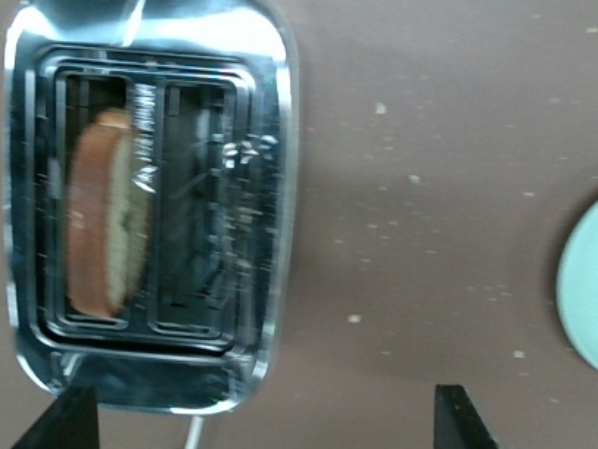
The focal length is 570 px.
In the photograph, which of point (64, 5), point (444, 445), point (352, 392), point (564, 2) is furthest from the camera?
point (352, 392)

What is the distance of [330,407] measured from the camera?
53.3cm

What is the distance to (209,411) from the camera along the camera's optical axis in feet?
1.114

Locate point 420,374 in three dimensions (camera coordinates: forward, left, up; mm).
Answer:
(522, -109, -134)

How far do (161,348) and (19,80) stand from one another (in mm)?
162

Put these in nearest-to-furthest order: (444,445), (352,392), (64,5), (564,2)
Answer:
(444,445) < (64,5) < (564,2) < (352,392)

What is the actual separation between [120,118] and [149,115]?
0.016 m

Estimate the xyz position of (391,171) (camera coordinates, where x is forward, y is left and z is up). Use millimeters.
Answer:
(476, -77, 45)

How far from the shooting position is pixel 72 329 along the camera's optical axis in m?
0.322

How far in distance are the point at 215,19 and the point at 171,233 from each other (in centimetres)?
12.1

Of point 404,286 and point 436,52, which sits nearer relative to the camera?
point 436,52

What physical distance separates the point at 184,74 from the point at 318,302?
0.276 meters

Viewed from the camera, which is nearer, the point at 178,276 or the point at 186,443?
the point at 178,276

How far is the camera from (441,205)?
0.482 m

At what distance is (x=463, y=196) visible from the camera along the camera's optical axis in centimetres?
48.0

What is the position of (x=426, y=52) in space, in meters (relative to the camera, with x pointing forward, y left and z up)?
(0.451, -0.103, 0.139)

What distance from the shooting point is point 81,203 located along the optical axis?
0.264 meters

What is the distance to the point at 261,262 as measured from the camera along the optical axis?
312mm

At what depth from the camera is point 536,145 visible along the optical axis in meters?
0.467

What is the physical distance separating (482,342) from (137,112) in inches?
14.49

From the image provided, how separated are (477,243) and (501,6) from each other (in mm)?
196

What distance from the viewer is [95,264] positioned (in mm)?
274

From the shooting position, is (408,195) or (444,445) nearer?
(444,445)
